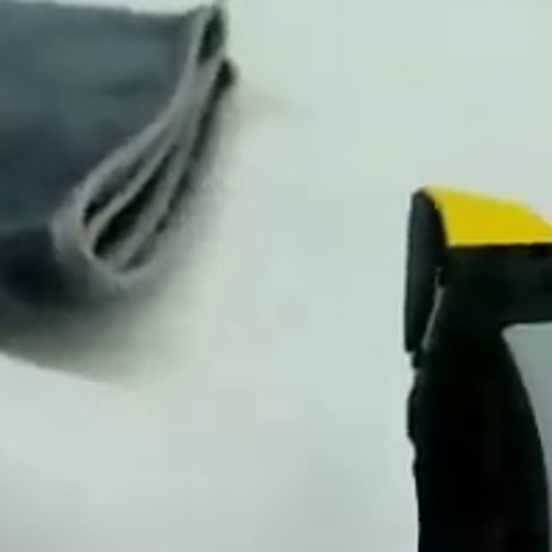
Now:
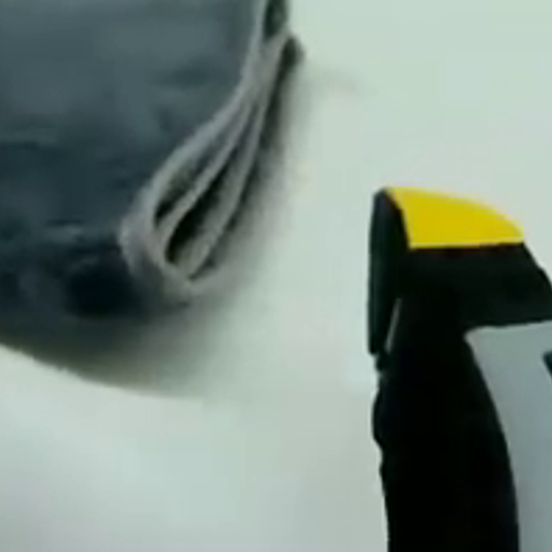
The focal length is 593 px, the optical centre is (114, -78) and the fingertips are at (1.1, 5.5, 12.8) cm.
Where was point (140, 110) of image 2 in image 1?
[81, 118]
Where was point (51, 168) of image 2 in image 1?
out of view
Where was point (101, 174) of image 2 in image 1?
[40, 175]
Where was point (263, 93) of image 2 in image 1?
[196, 109]
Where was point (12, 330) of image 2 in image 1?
out of view
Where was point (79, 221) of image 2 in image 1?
[18, 218]
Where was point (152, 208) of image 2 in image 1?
[82, 208]
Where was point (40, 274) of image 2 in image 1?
out of view
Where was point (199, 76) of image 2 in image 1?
[136, 91]
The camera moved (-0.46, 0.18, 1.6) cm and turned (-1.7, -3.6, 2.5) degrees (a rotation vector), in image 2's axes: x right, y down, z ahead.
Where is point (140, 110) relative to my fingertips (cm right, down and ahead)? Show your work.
In image 1: (81, 118)
Lens distortion: too large to triangulate
Estimated depth ≈ 20.2 cm
Right of the camera ≈ 0.9 cm
Down from the camera ≈ 6.6 cm
From the fingertips = (right, down, depth) - fingertips = (0.9, 6.6, 20.2) - (1.1, 5.5, 12.8) = (-0.2, 1.1, 7.4) cm
Between the fingers? no
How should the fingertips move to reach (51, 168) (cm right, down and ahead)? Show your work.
In image 1: out of view, so can't triangulate
Estimated depth ≈ 17.3 cm
Right of the camera ≈ -2.0 cm
Down from the camera ≈ 7.7 cm
From the fingertips = (right, down, depth) - fingertips = (-2.0, 7.7, 17.3) - (1.1, 5.5, 12.8) = (-3.1, 2.2, 4.5) cm
Between the fingers? no
